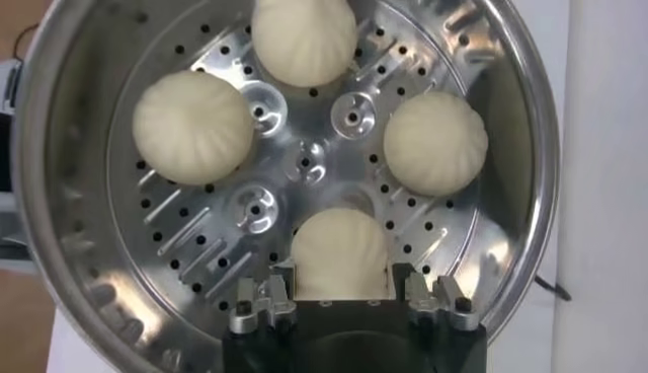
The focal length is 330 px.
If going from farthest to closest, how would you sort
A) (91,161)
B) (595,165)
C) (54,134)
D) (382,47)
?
(595,165) → (382,47) → (91,161) → (54,134)

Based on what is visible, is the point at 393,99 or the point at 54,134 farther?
the point at 393,99

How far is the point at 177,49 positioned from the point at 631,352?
0.61m

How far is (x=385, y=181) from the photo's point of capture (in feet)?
0.81

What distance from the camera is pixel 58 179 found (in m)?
0.19

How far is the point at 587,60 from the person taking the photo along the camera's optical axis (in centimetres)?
42.8

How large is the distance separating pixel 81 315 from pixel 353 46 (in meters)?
0.23

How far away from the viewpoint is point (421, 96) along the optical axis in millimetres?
232

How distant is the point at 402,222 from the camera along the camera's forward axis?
25.2 centimetres

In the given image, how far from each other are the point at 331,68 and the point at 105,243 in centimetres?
19.3

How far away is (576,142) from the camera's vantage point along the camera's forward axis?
429 millimetres

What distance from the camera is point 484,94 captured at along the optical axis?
0.23 m

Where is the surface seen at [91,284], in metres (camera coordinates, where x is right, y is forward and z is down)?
(-0.138, 0.194, 0.054)

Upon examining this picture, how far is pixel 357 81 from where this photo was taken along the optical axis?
250 mm

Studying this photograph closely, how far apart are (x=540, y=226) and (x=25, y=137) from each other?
28.6cm

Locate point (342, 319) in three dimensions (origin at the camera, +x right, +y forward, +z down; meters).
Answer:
(0.007, 0.153, 0.058)

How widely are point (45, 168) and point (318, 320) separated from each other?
0.17 m

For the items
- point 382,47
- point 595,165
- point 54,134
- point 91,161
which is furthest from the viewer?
point 595,165

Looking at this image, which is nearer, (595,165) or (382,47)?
(382,47)

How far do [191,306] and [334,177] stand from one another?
137mm

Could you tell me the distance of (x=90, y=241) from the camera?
21.1cm

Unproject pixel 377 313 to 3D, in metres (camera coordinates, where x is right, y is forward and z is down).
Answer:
(0.024, 0.157, 0.057)
